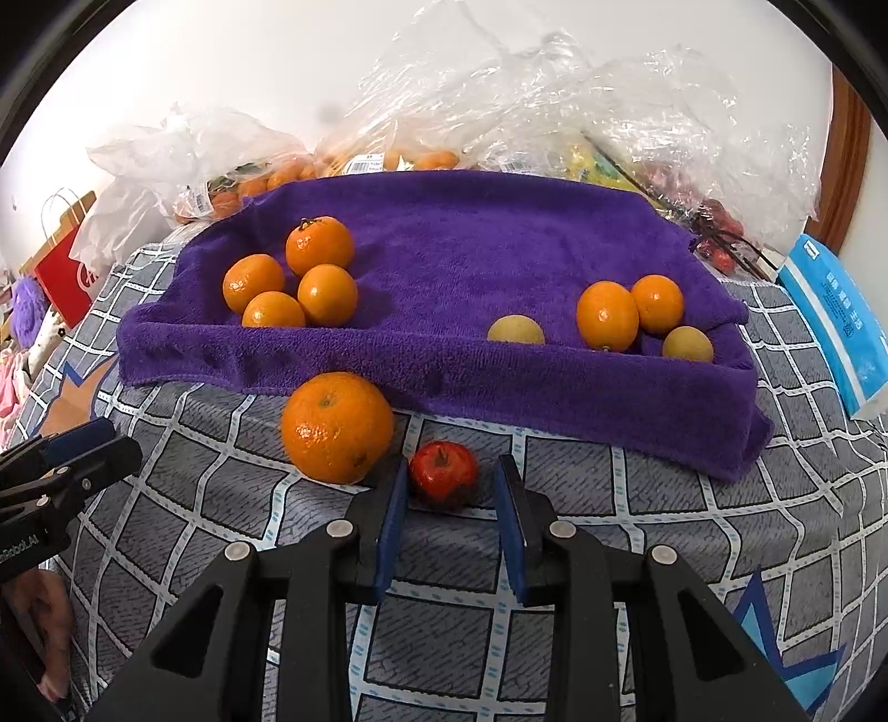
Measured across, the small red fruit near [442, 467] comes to two centimetres.
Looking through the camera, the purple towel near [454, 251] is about twenty-two centimetres away.
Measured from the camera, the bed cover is nine centimetres away.
